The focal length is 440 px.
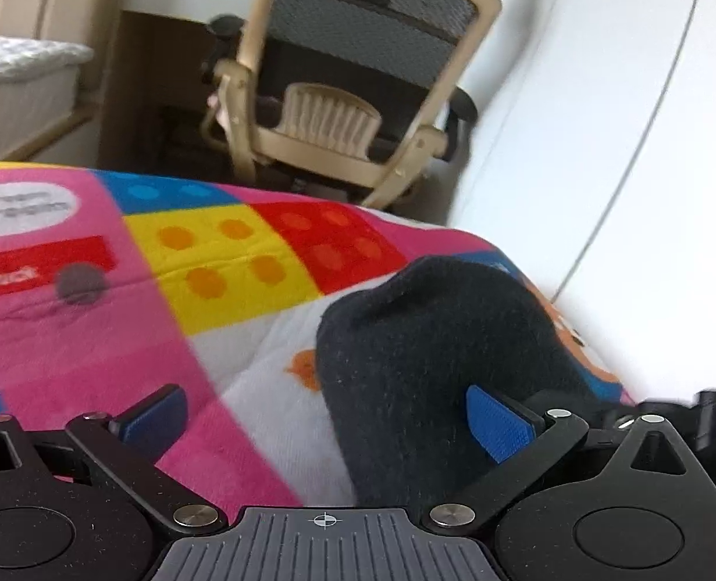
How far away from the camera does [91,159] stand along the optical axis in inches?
40.57

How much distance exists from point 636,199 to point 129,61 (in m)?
1.31

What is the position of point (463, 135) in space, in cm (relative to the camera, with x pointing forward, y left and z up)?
(95.8, -25.1, 36.1)

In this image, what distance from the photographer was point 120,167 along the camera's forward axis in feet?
4.17

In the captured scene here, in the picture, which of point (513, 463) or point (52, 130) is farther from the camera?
point (52, 130)

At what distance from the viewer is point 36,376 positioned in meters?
0.14

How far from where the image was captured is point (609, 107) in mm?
524

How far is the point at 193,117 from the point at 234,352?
1494 millimetres

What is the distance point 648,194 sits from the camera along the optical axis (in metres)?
0.45

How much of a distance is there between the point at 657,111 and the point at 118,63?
1255 millimetres

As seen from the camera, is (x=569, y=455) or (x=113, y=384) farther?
(x=113, y=384)

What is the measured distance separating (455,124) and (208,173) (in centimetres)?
95.5

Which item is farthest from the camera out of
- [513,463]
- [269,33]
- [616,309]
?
[269,33]

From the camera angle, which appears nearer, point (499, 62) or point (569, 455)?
point (569, 455)

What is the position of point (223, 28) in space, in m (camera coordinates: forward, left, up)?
(0.754, 0.269, 0.545)

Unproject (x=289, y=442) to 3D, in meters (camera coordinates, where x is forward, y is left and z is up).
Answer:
(0.180, 0.029, -0.066)

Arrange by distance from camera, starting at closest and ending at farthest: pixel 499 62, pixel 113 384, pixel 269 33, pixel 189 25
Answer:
pixel 113 384
pixel 269 33
pixel 499 62
pixel 189 25

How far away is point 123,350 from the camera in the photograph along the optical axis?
174 mm

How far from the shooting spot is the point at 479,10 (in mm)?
677

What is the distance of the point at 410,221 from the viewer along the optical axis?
0.40 m

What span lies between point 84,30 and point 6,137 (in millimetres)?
407

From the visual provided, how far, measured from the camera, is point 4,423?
72 mm

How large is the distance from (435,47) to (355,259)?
0.68 m
